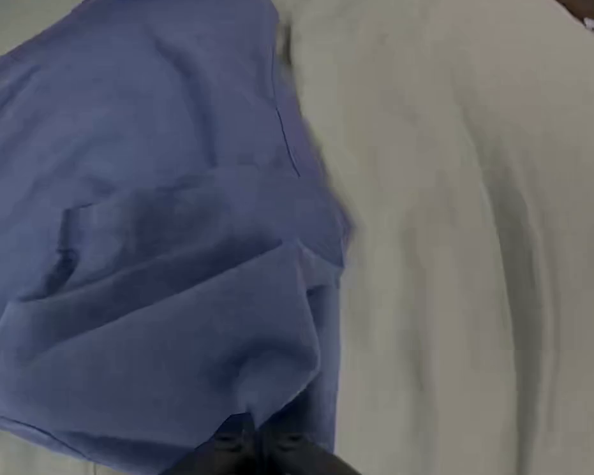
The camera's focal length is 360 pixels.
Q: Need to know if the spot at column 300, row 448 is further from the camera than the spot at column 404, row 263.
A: No
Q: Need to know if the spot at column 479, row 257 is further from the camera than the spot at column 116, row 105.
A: No
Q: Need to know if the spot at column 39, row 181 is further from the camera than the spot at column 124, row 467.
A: Yes
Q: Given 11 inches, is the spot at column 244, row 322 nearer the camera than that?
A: Yes
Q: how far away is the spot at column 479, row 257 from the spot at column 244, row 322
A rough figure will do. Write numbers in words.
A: Five inches
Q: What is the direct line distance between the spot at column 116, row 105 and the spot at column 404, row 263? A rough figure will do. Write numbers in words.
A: Nine inches
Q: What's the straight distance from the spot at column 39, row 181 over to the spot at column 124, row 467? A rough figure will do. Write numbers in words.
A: Eight inches
